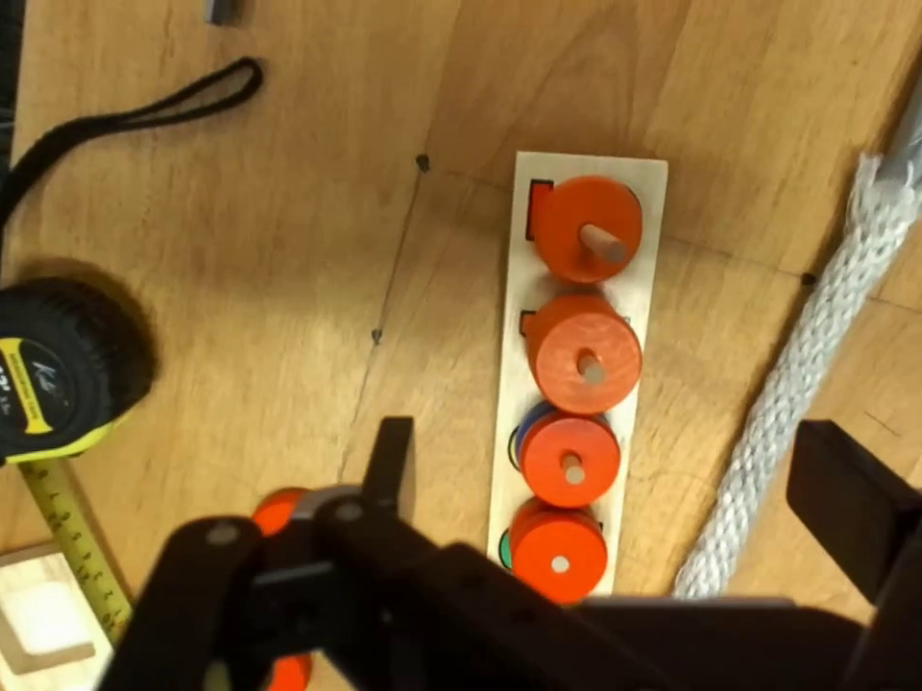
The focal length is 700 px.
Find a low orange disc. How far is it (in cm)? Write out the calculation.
Pixel: (583, 348)
Endpoints: (546, 304), (616, 403)
Size in the image = √((616 - 546)² + (403 - 304)²) = 121 px
Real size ≈ 4.1 cm
Depth = focal length · real size / size in the image = 700 · 4.1 / 121 = 23.7 cm
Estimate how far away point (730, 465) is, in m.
0.284
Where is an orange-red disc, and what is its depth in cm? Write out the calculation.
Pixel: (570, 449)
Endpoints: (520, 452), (618, 470)
Size in the image = √((618 - 520)² + (470 - 452)²) = 100 px
Real size ≈ 3.6 cm
Depth = focal length · real size / size in the image = 700 · 3.6 / 100 = 25.2 cm
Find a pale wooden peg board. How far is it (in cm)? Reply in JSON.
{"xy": [532, 286], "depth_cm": 26.2}
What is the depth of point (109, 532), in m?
0.298
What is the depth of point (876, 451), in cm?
29.0
